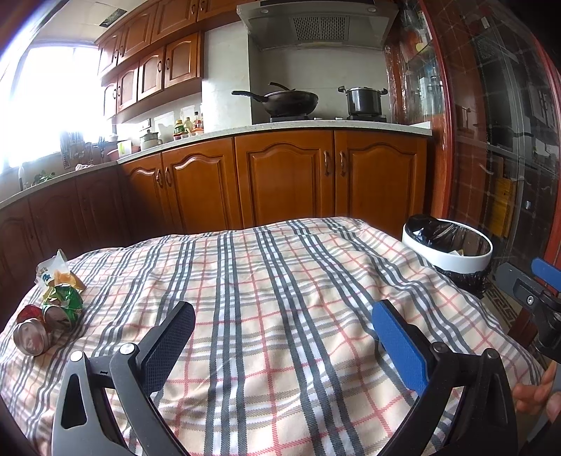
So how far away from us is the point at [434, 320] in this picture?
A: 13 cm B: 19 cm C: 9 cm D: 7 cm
B
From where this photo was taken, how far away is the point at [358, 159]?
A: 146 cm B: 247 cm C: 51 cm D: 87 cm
D
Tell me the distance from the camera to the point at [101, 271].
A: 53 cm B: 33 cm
B
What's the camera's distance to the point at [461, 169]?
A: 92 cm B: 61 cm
B
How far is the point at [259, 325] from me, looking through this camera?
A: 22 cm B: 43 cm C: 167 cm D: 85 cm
A
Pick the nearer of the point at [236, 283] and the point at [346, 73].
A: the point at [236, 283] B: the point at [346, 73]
A
